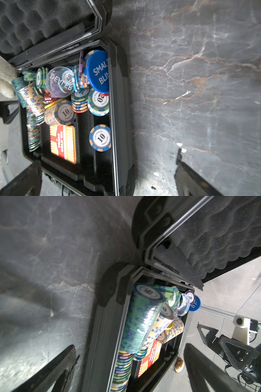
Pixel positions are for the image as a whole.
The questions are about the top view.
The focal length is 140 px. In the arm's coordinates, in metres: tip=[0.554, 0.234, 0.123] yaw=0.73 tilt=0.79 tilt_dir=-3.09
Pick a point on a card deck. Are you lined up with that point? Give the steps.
Card deck: at (63, 142)
Where the gripper would land if lowered vertically: (161, 132)
Gap right in the image ≈ -0.183 m
Gap up in the image ≈ -0.048 m
Image right, in the arm's axes = (cos(yaw), sin(yaw)) = (cos(0.73), sin(0.73)) = (0.745, 0.667)
Image up, in the arm's axes = (-sin(yaw), cos(yaw)) = (-0.667, 0.745)
Move = gap right × image right + gap up × image up = -0.183 × (0.745, 0.667) + (-0.048) × (-0.667, 0.745) = (-0.104, -0.158) m
Goal = tip + move = (0.554, 0.234) + (-0.104, -0.158) = (0.450, 0.076) m
Length of the move = √((-0.104)² + (-0.158)²) = 0.189 m
Lined up (within 0.02 m)? 0.189 ≥ 0.02, so no
